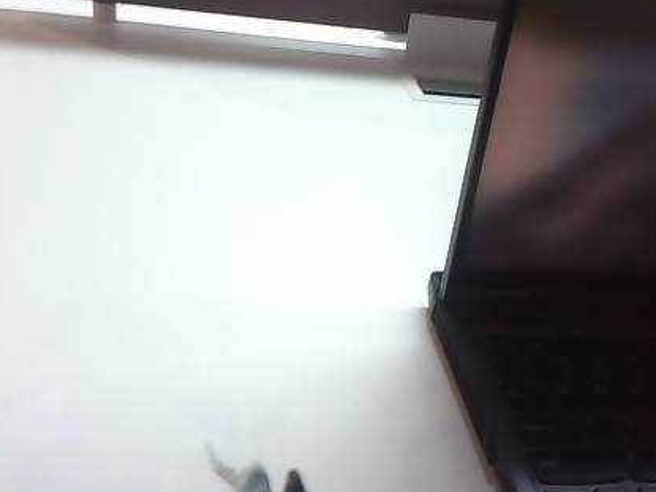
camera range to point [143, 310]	0.368 meters.
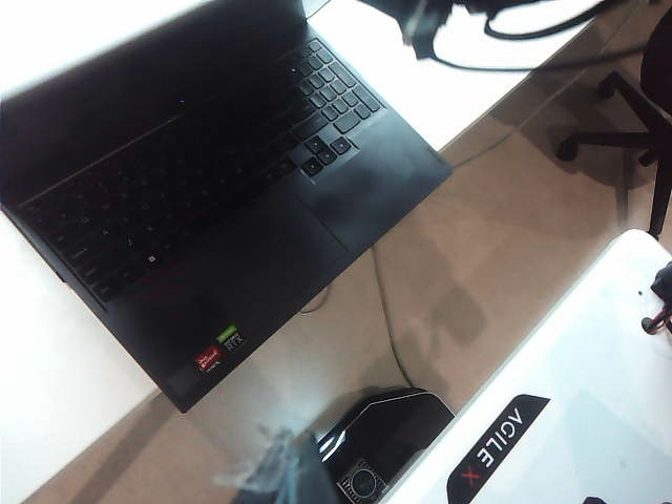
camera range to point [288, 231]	0.439 meters.
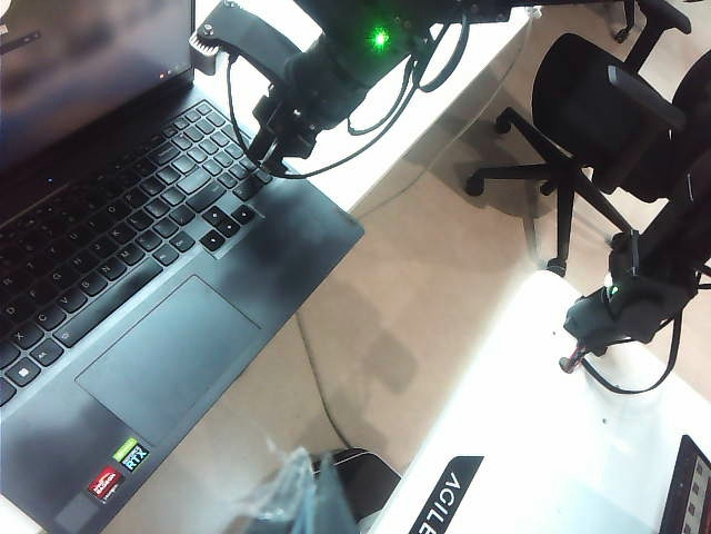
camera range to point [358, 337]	1.333 meters.
